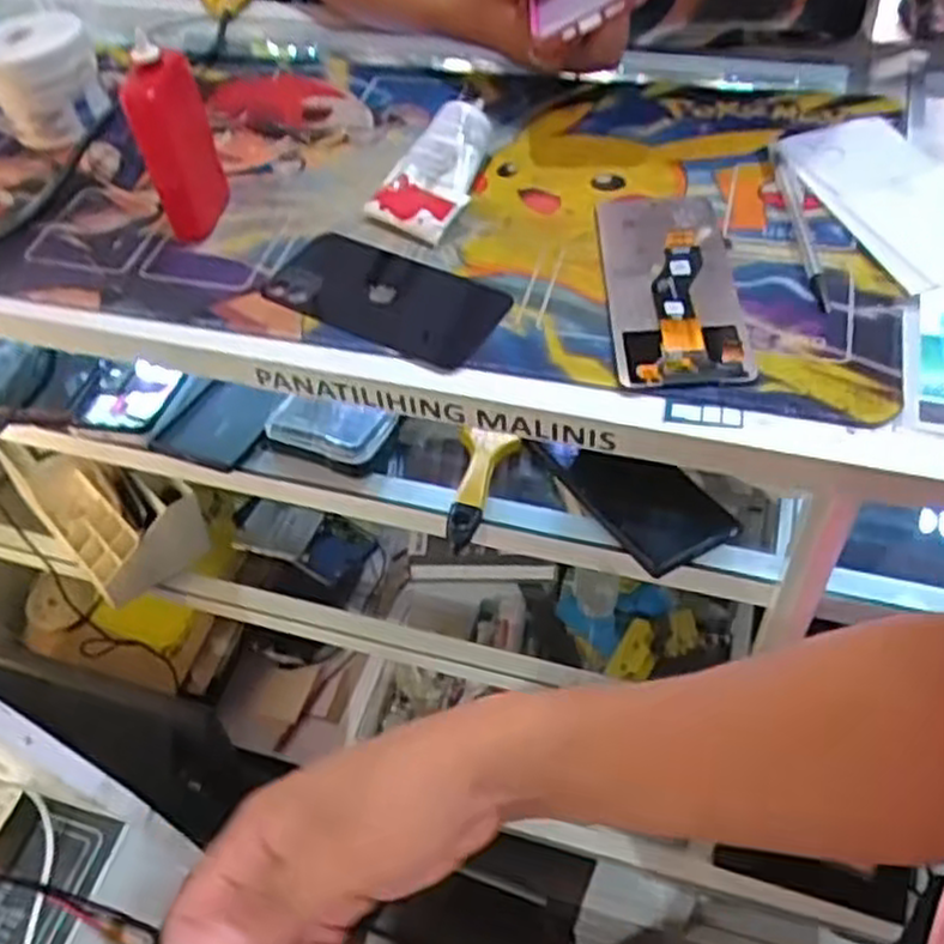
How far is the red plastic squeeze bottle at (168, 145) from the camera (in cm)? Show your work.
Opposite edges: (135, 61), (205, 238)
True size ≈ 11.1 cm
Size in the image = sqrt((205 - 135)^2 + (238 - 61)^2) = 190 px
Focal length ≈ 890 px
Distance from the camera = focal length * true size / size in the image = 890 * 11.1 / 190 = 52.0 cm
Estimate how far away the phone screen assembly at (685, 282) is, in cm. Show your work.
Opposite edges: (663, 198), (687, 386)
True size ≈ 10.6 cm
Size in the image = sqrt((687 - 663)^2 + (386 - 198)^2) = 190 px
Distance from the camera = focal length * true size / size in the image = 890 * 10.6 / 190 = 49.7 cm
